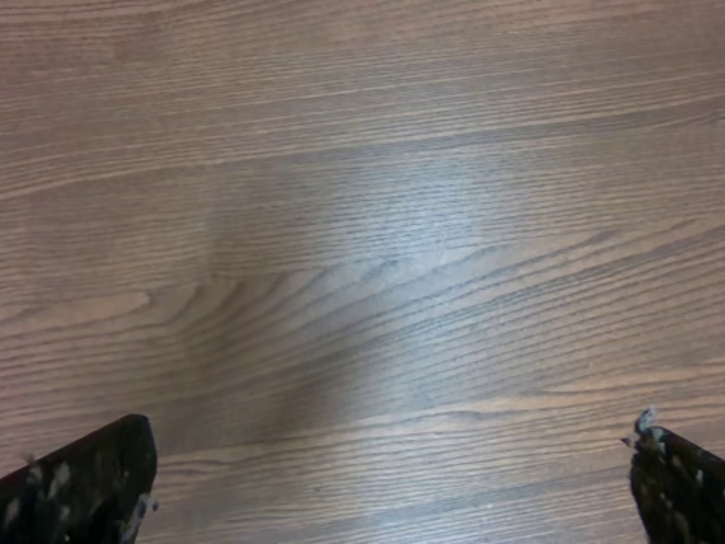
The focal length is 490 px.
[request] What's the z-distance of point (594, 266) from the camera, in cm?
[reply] 39.0 centimeters
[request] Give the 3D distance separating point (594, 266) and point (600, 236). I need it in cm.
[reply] 2.6 centimeters
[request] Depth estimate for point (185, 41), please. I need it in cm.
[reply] 38.3 centimeters
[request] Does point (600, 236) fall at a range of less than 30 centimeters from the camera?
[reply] no
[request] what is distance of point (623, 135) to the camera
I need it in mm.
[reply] 394 millimeters
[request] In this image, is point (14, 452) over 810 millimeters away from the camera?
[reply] no
